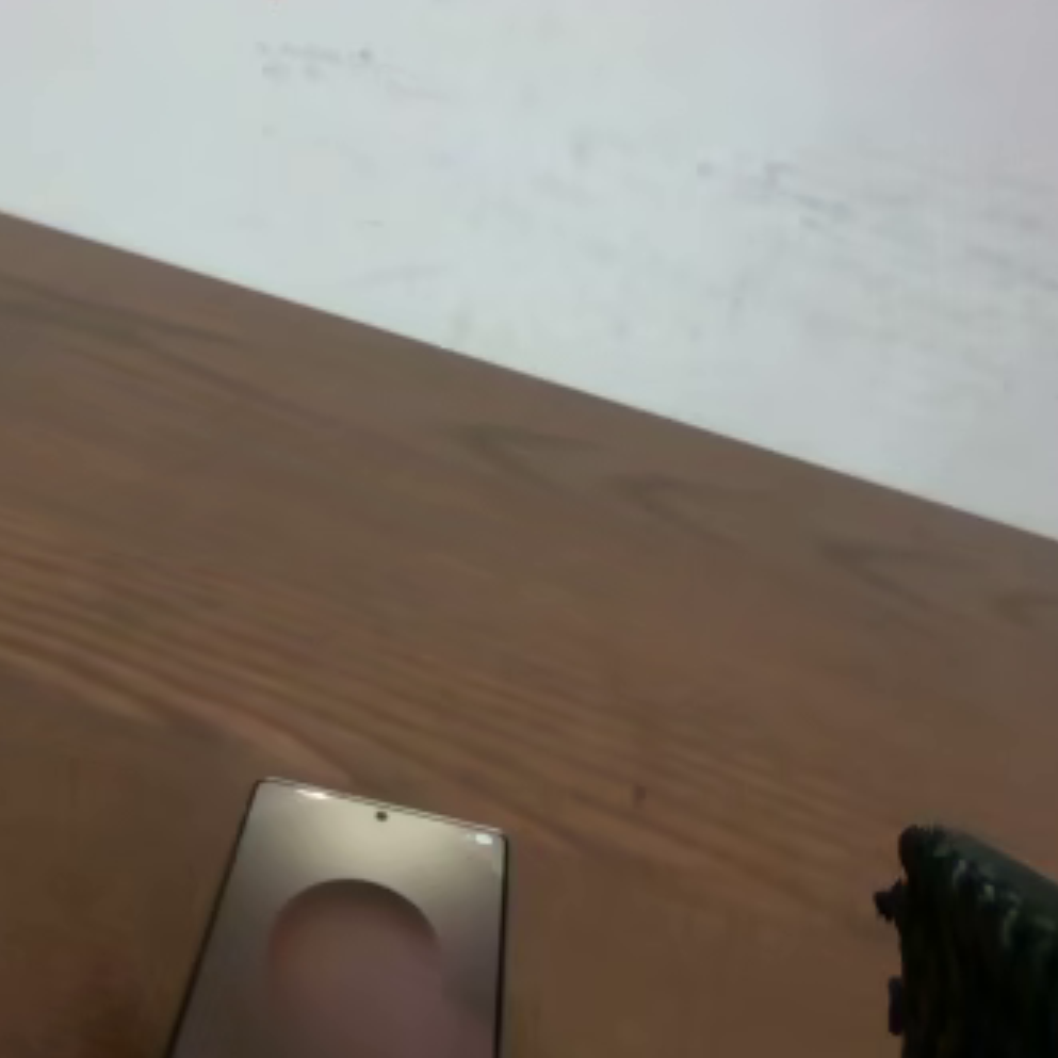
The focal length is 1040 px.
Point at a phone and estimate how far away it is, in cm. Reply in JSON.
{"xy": [346, 995], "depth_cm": 26.3}
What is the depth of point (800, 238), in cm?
55.7
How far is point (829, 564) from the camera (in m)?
0.524
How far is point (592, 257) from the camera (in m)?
0.579
